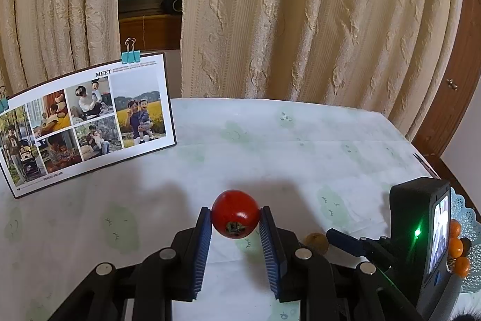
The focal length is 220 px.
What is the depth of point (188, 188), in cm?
27.3
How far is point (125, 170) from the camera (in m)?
0.279
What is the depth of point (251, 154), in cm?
33.7
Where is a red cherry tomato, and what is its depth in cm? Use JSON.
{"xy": [234, 213], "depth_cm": 11.2}
